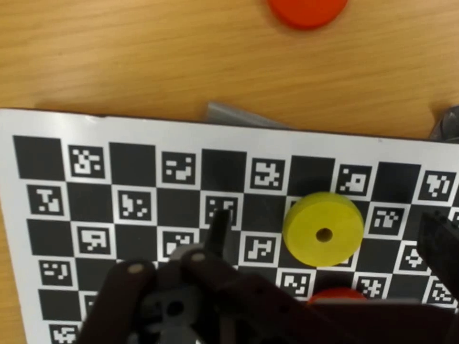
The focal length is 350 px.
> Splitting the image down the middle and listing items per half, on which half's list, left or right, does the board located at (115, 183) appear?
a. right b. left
b
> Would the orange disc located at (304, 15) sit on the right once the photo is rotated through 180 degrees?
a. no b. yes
a
